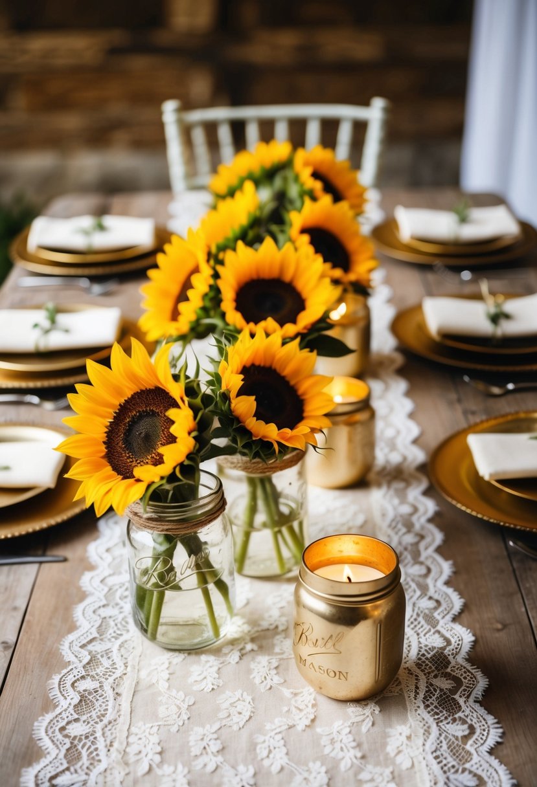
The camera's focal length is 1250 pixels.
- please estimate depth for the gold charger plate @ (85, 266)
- 2.34 meters
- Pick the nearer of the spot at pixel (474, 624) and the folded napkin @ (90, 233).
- the spot at pixel (474, 624)
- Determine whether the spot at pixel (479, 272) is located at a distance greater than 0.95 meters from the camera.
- yes
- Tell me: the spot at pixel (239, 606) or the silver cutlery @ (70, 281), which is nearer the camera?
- the spot at pixel (239, 606)
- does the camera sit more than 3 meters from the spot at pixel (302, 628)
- no
